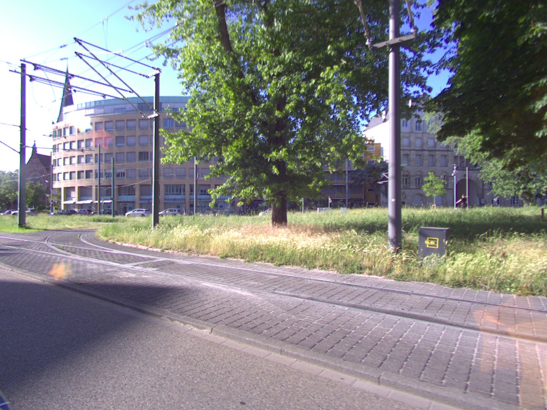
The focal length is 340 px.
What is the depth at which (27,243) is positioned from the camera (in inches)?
560

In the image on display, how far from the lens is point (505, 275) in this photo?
6486 millimetres

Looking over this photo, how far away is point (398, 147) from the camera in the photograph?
8.26 m

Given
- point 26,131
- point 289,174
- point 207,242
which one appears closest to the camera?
point 207,242

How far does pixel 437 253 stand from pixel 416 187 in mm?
72228

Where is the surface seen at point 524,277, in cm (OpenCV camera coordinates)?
(440, 124, 640)

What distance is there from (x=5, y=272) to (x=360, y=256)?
8.52m

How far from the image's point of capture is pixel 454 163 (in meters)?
80.2

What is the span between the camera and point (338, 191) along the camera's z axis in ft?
46.1

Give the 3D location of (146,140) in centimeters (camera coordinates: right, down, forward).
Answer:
(-2785, -1370, 7316)

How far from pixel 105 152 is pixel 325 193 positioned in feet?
241

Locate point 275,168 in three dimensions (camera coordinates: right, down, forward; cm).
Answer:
(6, -108, 1055)

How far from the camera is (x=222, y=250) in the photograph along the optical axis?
9971 mm

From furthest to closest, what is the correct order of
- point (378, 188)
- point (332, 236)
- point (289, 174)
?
point (378, 188)
point (289, 174)
point (332, 236)

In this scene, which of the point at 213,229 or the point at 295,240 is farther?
the point at 213,229

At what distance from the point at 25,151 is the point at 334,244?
77.6ft

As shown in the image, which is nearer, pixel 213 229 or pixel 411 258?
pixel 411 258

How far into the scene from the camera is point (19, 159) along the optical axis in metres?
22.3

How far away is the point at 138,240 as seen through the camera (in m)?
13.0

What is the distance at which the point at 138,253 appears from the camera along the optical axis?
1077 centimetres

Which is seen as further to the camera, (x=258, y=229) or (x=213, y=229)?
(x=258, y=229)

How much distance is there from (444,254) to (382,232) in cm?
203

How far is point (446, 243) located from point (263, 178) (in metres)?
5.41
